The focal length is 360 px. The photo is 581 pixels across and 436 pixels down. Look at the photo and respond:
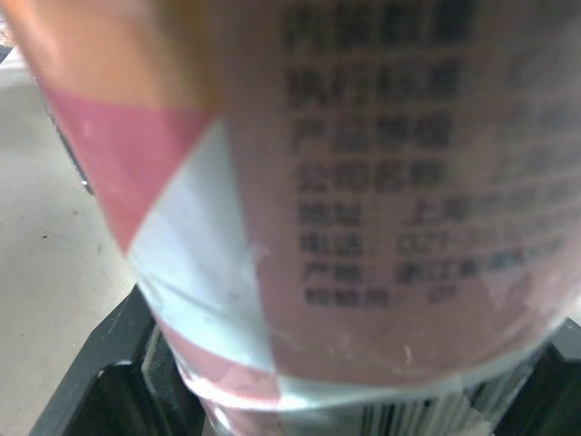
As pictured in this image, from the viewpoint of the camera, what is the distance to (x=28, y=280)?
11.0 centimetres

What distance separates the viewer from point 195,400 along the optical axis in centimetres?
6.7

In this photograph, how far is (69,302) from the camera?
0.103 m

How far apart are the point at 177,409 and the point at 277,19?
0.064 metres

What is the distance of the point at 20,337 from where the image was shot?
95 millimetres

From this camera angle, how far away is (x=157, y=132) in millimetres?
46

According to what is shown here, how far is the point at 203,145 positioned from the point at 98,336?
0.040 m

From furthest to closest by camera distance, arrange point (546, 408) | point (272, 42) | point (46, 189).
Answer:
point (46, 189) → point (546, 408) → point (272, 42)

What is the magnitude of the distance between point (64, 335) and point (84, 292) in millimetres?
14

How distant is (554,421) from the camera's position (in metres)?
0.061

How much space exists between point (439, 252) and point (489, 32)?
28 millimetres

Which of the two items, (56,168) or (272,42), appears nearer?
(272,42)

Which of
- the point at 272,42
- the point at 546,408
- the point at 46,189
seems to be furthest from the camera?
the point at 46,189

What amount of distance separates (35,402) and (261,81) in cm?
9.0

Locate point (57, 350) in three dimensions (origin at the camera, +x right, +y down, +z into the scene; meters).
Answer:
(-0.061, 0.034, 0.091)

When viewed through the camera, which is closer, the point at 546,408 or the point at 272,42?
the point at 272,42

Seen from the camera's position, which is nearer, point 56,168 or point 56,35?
point 56,35

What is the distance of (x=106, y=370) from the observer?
56 mm

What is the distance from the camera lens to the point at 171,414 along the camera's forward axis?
6.3 centimetres

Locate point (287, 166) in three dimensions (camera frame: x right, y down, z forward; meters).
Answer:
(-0.001, -0.007, 0.046)

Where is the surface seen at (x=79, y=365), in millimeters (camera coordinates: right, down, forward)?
(-34, 23, 56)

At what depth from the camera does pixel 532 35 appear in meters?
0.041
